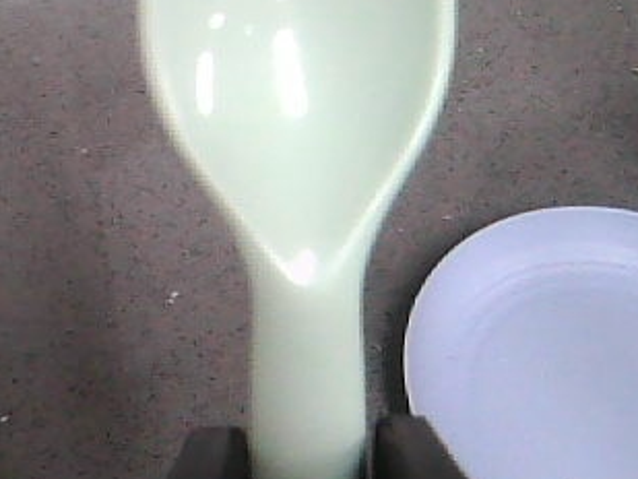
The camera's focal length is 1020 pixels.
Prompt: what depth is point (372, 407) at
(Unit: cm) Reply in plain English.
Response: Point (372, 407) appears at a camera distance of 49.3 centimetres.

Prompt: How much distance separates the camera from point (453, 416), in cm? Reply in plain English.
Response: Measured from the camera, point (453, 416) is 47.8 centimetres away.

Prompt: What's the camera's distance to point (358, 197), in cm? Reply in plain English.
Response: Point (358, 197) lies at roughly 11.8 centimetres from the camera.

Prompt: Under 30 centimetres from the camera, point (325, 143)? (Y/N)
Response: Y.

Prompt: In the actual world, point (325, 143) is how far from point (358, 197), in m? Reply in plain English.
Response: The direct distance between point (325, 143) and point (358, 197) works out to 0.008 metres.

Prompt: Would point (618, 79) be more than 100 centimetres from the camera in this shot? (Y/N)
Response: N.

